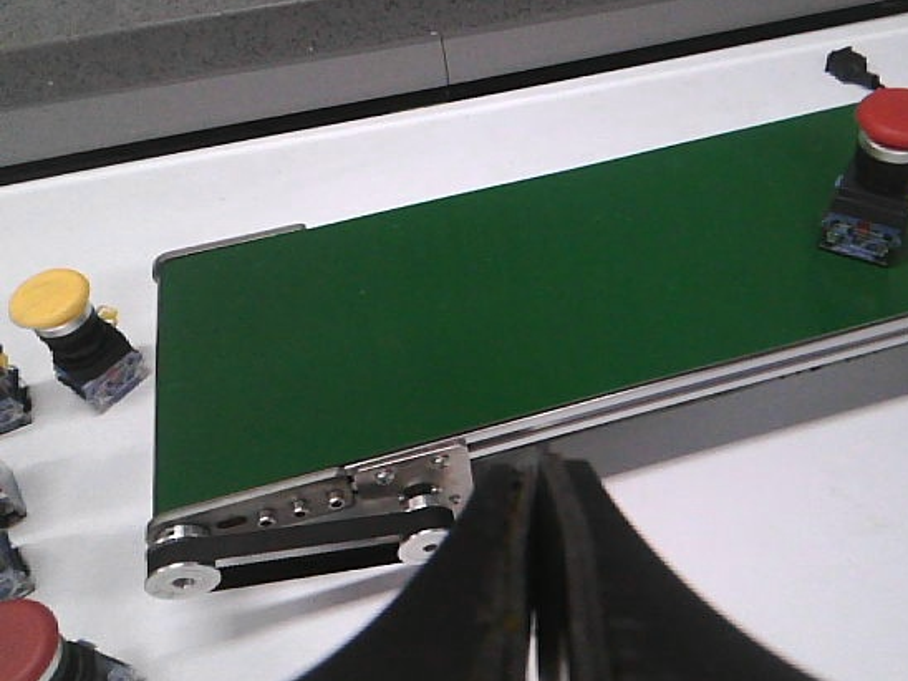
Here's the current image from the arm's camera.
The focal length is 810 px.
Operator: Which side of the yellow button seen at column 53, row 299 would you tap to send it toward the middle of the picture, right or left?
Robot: left
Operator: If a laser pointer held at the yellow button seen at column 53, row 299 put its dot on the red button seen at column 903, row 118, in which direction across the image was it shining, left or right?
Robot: right
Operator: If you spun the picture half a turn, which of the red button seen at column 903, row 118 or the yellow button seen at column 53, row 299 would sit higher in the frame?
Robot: the yellow button
